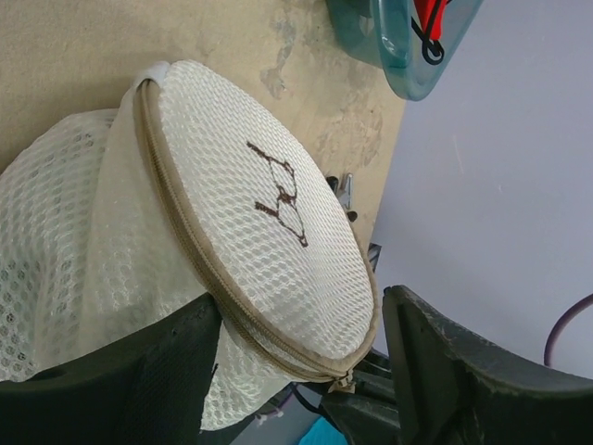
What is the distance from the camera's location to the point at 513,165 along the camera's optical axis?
567mm

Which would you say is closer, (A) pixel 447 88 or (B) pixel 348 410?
(B) pixel 348 410

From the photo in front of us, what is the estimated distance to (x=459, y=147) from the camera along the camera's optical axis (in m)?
0.603

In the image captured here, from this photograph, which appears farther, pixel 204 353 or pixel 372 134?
pixel 372 134

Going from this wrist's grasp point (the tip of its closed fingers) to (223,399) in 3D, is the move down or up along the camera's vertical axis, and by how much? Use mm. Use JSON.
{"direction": "down", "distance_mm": 40}

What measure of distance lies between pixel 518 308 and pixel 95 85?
638 mm

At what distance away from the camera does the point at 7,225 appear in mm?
149

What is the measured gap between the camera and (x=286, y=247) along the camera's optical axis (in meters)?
0.172

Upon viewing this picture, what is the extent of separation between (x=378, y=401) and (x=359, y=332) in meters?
0.035

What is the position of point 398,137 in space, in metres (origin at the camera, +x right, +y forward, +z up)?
(0.170, 0.646, 0.140)

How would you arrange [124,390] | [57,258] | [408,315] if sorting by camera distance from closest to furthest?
1. [124,390]
2. [408,315]
3. [57,258]

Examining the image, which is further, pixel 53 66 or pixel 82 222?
pixel 53 66

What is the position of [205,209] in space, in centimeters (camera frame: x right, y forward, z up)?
(-3.1, 13.8, 0.4)

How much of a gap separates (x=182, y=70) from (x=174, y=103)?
0.082 ft

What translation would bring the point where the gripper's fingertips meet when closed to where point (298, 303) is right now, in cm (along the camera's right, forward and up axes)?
(-0.4, 1.1, -0.6)

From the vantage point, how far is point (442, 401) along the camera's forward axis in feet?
0.286

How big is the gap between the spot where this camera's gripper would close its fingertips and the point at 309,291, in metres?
0.023

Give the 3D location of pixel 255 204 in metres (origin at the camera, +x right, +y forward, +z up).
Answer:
(-0.017, 0.168, 0.007)

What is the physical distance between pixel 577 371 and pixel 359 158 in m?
0.475

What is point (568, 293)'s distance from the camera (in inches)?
22.06

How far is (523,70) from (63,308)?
61.5 cm

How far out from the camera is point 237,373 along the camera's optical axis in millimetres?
146

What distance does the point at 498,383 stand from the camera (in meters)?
0.060

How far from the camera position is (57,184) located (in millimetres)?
153

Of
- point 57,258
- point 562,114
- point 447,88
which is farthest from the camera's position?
point 447,88

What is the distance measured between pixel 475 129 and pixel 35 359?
1.973 feet

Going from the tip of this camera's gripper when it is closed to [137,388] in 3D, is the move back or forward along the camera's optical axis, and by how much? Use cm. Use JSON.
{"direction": "back", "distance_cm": 6.5}
